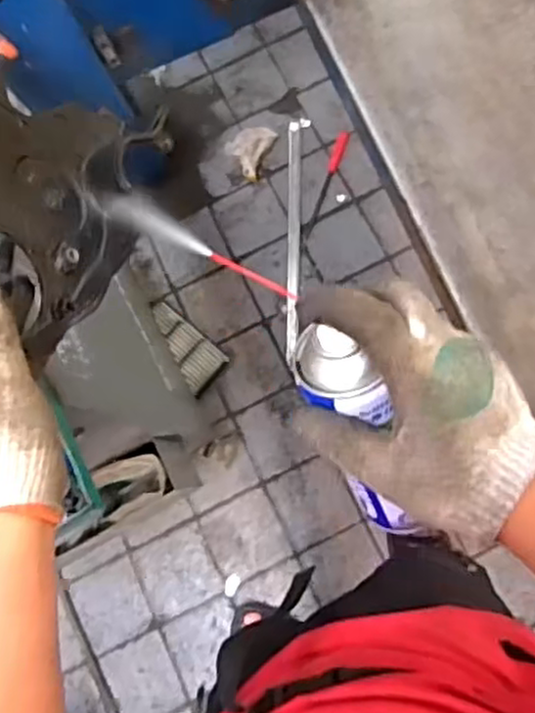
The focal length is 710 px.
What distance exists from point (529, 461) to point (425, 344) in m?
0.078

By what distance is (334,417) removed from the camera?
0.391 meters

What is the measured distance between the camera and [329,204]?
1578mm

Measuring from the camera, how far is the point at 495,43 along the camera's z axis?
112.6 centimetres

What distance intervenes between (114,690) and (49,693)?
1190mm

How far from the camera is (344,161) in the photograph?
1587 mm

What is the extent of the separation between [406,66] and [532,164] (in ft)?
0.908

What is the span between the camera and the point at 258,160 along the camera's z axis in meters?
1.615

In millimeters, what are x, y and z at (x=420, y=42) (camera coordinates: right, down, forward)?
(259, -532, 1144)

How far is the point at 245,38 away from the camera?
164.7 cm

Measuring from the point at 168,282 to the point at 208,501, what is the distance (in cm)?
48.0

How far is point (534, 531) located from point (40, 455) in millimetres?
280

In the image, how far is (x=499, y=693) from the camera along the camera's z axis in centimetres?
47.3

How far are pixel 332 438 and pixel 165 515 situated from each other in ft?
3.895

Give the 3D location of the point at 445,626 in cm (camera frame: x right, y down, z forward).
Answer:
(15.5, 22.9, 64.6)

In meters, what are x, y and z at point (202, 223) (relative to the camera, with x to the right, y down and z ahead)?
(-0.145, -0.310, 1.609)

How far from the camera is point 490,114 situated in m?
1.076

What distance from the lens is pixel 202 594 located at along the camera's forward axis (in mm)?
1523
